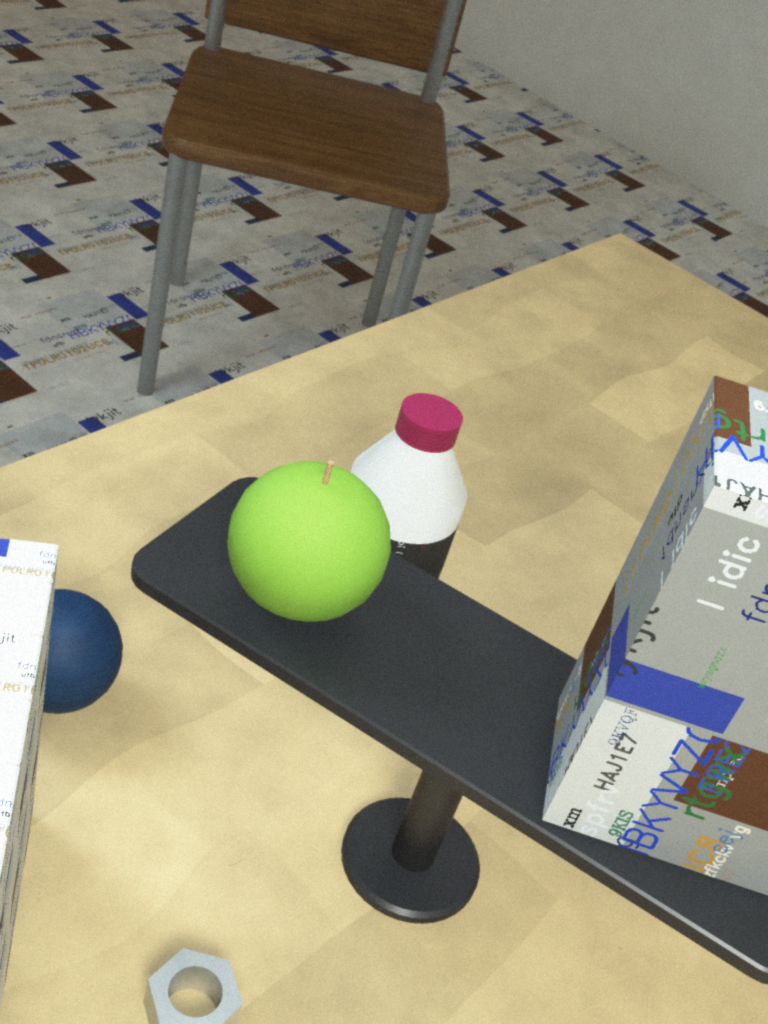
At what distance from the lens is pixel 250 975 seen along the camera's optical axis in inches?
19.60

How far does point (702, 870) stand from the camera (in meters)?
0.44

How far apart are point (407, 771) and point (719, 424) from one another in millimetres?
286

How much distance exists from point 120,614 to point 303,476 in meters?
0.21

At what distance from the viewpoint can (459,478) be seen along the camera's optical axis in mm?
602

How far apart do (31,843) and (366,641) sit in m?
0.17

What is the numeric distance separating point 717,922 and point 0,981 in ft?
0.81

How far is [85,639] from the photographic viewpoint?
0.55 meters

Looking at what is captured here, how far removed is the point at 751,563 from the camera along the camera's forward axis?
359mm

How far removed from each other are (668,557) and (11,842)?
0.708 ft

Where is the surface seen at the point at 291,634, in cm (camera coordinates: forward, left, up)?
(48.4, 3.6, -4.8)

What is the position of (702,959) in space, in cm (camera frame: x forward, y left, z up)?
(55.5, -14.3, -20.0)

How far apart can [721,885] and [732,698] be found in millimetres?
89

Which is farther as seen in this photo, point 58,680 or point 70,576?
point 70,576

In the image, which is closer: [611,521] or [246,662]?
[246,662]

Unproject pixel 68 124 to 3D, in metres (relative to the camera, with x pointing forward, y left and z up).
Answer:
(2.811, 0.716, 0.879)

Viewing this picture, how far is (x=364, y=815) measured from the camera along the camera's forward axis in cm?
56.2

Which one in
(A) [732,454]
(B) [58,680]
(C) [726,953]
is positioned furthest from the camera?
(B) [58,680]

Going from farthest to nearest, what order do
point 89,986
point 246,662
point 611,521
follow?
point 611,521 → point 246,662 → point 89,986

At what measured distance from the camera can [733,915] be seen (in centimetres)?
43.0

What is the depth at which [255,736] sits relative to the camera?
1.944 feet

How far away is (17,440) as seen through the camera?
1.92 meters
